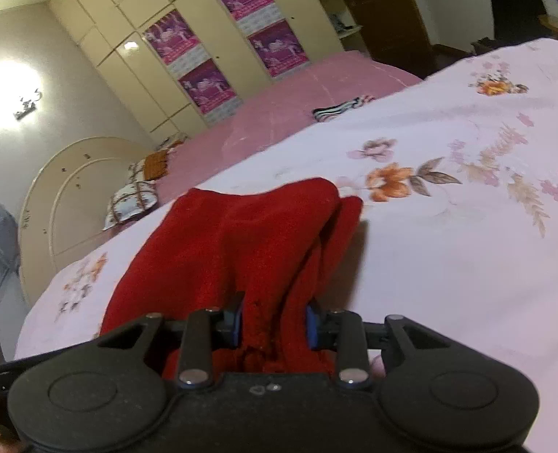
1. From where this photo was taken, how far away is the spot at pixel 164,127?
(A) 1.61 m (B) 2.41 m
(B) 2.41 m
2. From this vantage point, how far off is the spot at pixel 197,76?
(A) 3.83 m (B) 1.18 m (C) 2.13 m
(C) 2.13 m
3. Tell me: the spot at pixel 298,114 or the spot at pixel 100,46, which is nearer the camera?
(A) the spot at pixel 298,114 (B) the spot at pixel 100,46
(A) the spot at pixel 298,114
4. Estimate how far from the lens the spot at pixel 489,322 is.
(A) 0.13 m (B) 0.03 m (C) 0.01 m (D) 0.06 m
(A) 0.13 m
